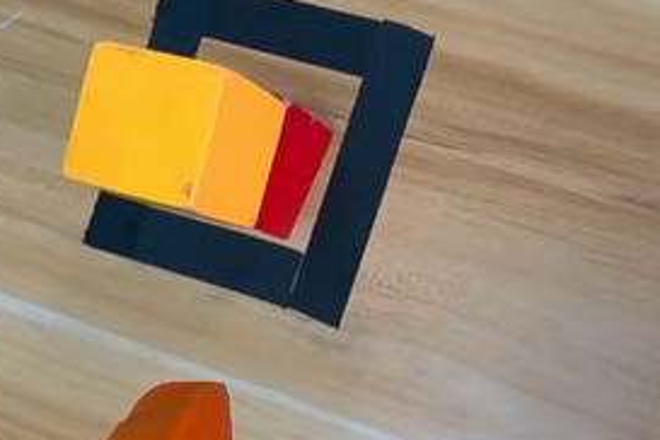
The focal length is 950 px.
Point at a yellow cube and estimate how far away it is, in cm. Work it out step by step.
Location: (180, 134)
Endpoints: (77, 106), (274, 156)
Apparent size = √((274 - 77)² + (156 - 106)²) = 203 px
True size ≈ 5.4 cm
Distance from the camera = focal length · true size / apparent size = 950 · 5.4 / 203 = 25.3 cm
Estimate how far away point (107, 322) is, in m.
0.336
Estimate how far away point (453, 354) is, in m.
0.311
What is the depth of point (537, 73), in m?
0.307
